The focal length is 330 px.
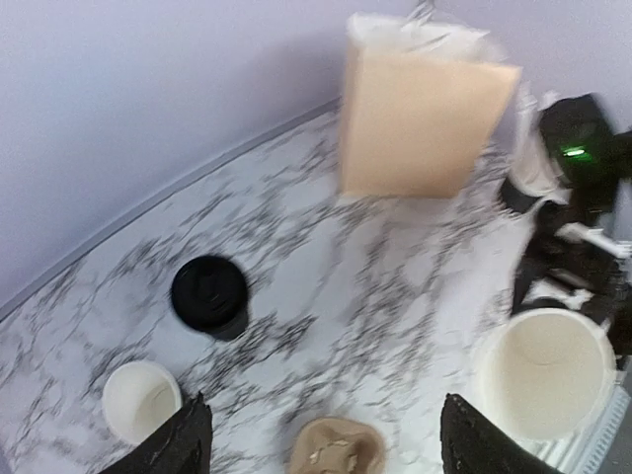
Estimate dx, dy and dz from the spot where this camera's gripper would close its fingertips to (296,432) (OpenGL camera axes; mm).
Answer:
(-32, -178, -273)

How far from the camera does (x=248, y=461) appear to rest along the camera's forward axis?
13.43 inches

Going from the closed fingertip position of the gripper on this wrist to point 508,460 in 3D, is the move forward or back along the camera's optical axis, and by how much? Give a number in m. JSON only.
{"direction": "back", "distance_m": 0.039}

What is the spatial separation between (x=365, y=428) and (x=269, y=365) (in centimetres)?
14.8

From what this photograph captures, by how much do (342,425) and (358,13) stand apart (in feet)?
2.368

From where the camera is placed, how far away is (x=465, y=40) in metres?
0.382

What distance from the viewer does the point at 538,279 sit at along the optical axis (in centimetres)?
23.6

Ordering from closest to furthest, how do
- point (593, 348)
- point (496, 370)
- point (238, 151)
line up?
point (593, 348) < point (496, 370) < point (238, 151)

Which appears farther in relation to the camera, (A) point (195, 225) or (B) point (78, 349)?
(A) point (195, 225)

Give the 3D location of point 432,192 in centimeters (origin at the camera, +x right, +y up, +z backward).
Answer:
(19.0, 9.0, -55.3)

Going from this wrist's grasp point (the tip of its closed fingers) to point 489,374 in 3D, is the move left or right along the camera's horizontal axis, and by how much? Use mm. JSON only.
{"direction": "right", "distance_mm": 103}

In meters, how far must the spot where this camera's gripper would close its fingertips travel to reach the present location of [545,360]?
0.163

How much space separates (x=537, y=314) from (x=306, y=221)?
401 mm

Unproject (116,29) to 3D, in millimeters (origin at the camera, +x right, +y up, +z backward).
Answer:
(-265, 276, -310)

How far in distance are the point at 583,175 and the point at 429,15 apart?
0.670m

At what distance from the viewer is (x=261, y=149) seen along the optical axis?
0.612 meters

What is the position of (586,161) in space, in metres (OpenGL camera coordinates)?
(0.213, 0.066, -0.205)

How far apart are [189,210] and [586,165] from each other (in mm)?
542

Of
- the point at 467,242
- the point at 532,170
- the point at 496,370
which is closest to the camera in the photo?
the point at 496,370

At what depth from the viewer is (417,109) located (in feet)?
1.296

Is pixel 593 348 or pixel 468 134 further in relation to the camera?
pixel 468 134

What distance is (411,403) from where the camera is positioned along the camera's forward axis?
391 mm

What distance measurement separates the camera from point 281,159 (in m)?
0.600

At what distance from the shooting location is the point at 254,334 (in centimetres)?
42.9

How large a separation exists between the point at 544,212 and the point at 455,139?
0.701 ft

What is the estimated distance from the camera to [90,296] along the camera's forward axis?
433 millimetres

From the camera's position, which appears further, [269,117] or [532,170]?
[269,117]
